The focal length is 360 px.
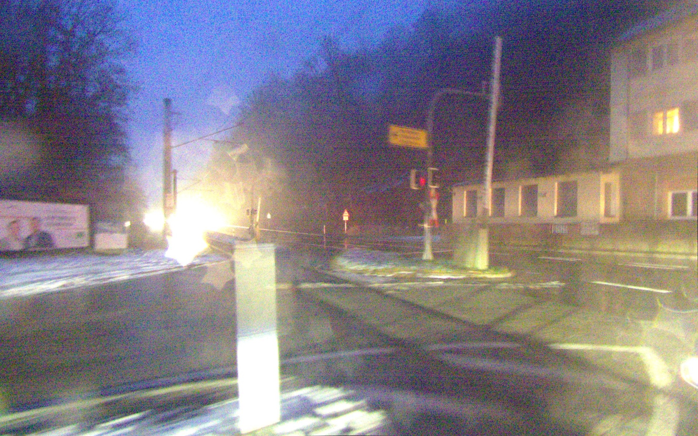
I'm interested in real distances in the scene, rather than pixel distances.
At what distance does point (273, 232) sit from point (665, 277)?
63.1 metres

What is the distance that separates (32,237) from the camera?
12708 millimetres

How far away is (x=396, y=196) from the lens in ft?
149

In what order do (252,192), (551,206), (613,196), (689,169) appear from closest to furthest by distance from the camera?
(689,169)
(613,196)
(551,206)
(252,192)

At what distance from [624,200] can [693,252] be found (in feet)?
19.1

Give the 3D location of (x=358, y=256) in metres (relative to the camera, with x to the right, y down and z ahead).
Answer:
(0.23, 1.17, 12.21)

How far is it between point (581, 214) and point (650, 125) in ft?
25.1

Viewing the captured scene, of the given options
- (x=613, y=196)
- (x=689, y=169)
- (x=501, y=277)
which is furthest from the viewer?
(x=613, y=196)

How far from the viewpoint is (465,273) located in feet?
31.5

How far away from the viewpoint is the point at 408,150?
39.2 ft

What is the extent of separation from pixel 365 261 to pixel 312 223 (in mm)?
42712

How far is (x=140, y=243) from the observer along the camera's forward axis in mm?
18159

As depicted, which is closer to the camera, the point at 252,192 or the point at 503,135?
the point at 503,135

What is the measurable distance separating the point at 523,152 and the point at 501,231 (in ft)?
72.0

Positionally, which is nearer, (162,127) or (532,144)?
(162,127)

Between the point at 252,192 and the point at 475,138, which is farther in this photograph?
the point at 252,192

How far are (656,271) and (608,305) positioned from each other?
14.6 feet

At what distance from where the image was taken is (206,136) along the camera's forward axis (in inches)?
739

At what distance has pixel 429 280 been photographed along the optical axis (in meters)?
8.61

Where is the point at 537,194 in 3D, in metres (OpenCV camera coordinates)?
(10.89, -1.49, 20.94)

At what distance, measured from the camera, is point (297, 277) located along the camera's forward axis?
9.14 meters

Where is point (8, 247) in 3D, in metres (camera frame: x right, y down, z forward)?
(-11.48, 0.86, 11.98)

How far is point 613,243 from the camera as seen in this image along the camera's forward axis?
16.3m
